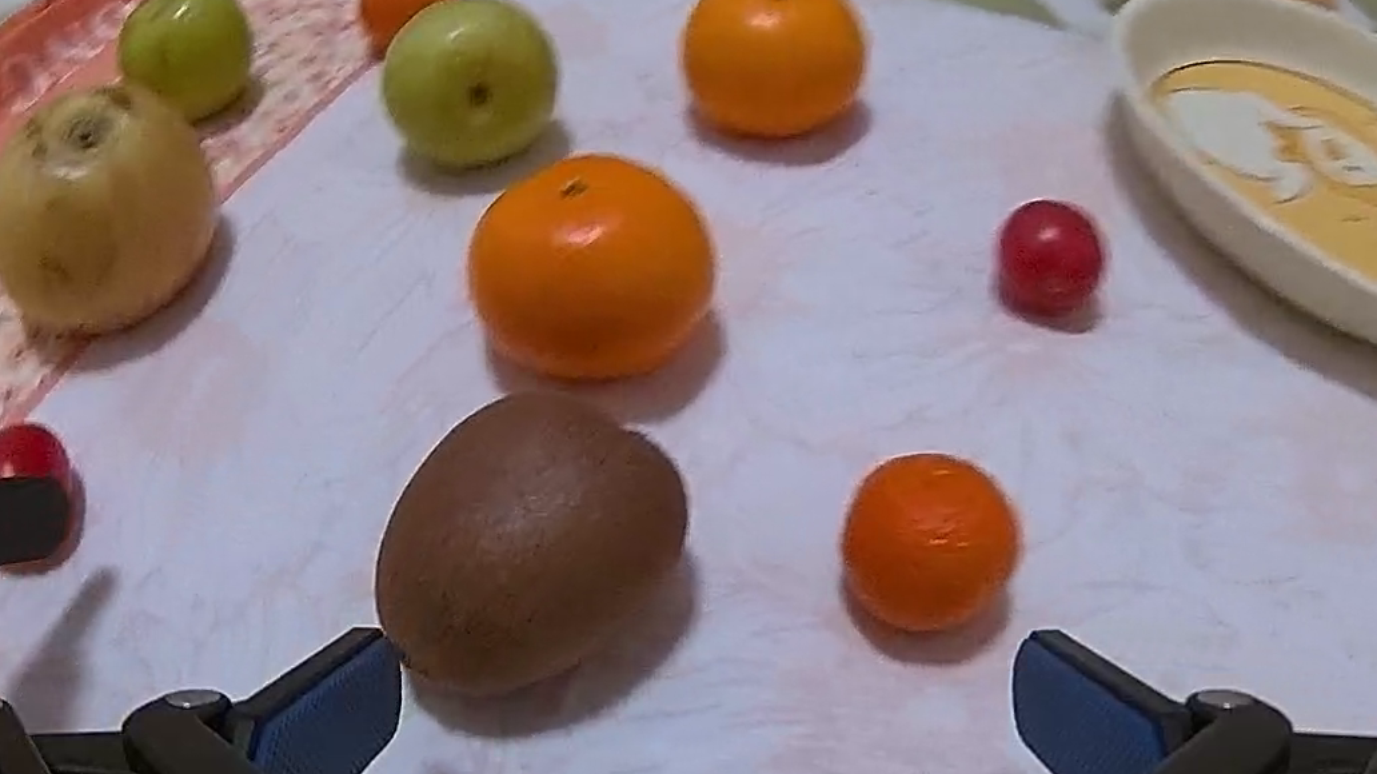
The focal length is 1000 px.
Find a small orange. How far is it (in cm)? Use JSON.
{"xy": [930, 541], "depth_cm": 18.4}
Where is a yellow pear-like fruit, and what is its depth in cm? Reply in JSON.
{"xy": [100, 207], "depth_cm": 22.2}
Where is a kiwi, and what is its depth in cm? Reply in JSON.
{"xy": [534, 541], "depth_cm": 17.0}
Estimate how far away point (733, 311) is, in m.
0.259
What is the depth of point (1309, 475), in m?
0.225
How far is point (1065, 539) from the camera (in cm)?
21.4
